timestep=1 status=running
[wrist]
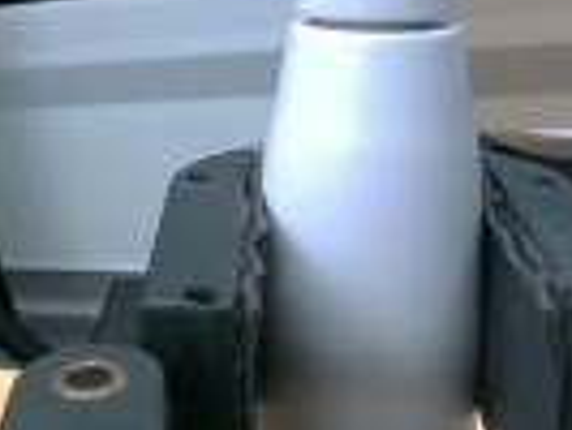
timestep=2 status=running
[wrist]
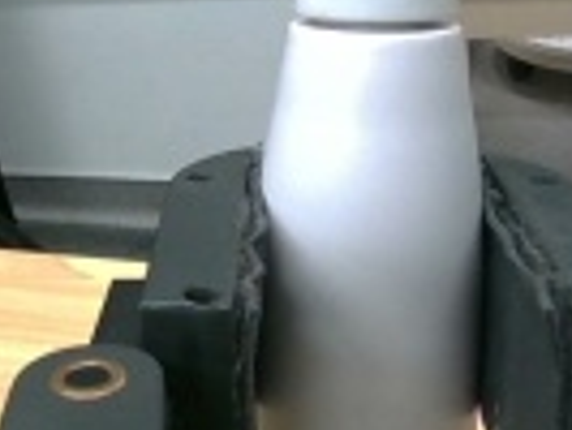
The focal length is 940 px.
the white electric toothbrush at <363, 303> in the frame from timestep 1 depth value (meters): 0.09
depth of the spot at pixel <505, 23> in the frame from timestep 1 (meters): 1.30
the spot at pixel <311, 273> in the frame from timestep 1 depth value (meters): 0.09
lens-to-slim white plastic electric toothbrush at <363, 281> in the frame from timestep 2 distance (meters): 0.09
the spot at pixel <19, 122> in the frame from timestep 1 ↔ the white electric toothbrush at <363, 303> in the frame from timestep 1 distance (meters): 1.68
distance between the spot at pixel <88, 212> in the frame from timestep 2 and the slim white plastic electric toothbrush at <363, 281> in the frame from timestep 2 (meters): 1.68
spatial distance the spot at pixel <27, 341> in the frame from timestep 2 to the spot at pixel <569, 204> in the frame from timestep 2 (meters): 0.38
